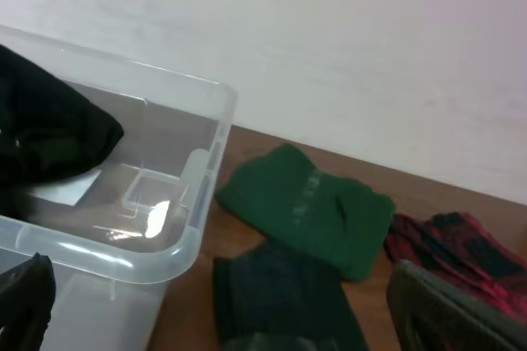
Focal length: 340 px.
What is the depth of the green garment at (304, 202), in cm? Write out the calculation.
Physical size ≈ 17.6 cm
Edges: (240, 166), (381, 246)
Size in the image = √((381 - 240)² + (246 - 166)²) = 162 px
Depth = focal length × physical size / size in the image = 340 × 17.6 / 162 = 36.9 cm
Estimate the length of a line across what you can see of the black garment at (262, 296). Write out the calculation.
Physical size ≈ 10.8 cm
Edges: (214, 296), (344, 296)
Size in the image = 344 - 214 = 130 px
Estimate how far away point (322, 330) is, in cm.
23.7
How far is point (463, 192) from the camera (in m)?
0.589
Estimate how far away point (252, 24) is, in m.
0.531
